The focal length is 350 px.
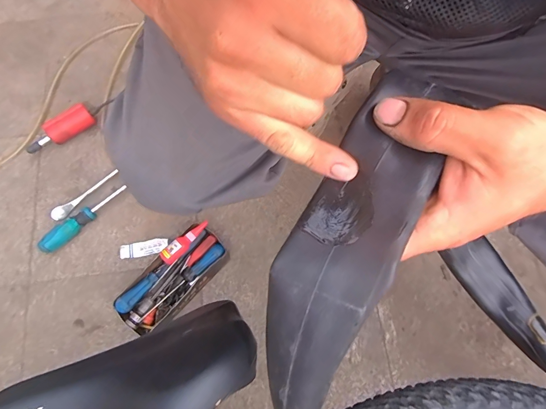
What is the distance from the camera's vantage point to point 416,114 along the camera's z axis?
0.178 meters

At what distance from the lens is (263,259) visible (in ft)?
2.084

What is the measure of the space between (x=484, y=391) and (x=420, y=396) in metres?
0.067

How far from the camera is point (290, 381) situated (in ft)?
0.662

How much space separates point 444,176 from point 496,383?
0.308 meters

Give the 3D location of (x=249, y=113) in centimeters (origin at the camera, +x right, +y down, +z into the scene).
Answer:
(-1.2, -4.8, 18.4)

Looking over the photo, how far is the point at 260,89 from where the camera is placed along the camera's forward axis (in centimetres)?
17.2

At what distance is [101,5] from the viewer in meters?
0.810

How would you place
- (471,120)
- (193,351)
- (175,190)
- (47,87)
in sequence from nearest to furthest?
1. (471,120)
2. (193,351)
3. (175,190)
4. (47,87)

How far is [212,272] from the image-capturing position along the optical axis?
628 millimetres

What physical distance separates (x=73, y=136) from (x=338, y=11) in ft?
2.273

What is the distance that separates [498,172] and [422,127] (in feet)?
0.139

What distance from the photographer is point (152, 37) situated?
1.183ft

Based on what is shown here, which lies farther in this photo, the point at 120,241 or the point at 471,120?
the point at 120,241

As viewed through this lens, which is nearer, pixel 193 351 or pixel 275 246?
pixel 193 351

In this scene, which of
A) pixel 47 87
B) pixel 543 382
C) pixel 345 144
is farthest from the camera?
pixel 47 87

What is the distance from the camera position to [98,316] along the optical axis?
0.599 metres

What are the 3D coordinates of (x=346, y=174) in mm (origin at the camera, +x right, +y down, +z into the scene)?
(40, -17, 193)

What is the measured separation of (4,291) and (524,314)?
0.778m

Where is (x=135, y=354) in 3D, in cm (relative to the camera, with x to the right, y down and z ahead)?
(-12.6, 13.7, 32.0)

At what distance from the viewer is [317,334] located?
0.187 metres

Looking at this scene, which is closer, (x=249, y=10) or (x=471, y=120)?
(x=249, y=10)

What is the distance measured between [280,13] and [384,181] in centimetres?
9.7
